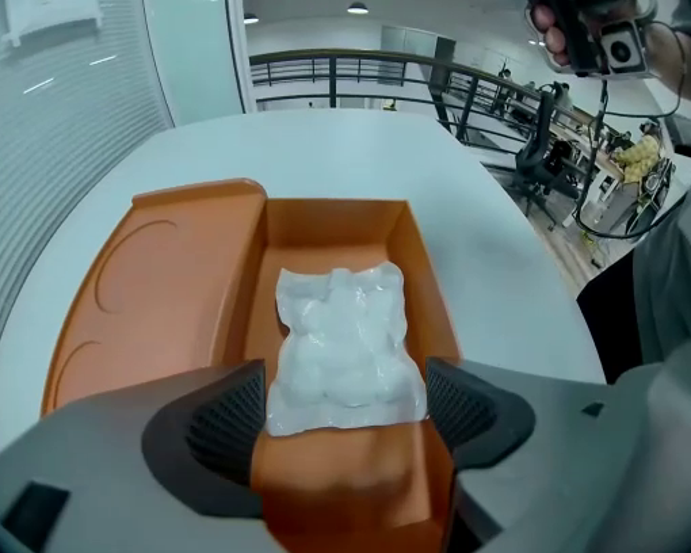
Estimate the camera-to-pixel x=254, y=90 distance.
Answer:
It's about 48.9 in away.
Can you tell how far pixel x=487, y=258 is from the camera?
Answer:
I'd estimate 7.6 in.
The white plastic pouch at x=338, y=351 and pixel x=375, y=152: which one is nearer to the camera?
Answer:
Pretty sure it's the white plastic pouch at x=338, y=351.
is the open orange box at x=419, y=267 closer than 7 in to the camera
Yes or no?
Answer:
Yes
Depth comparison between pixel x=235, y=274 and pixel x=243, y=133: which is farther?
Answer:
Pixel x=243, y=133 is the more distant one.
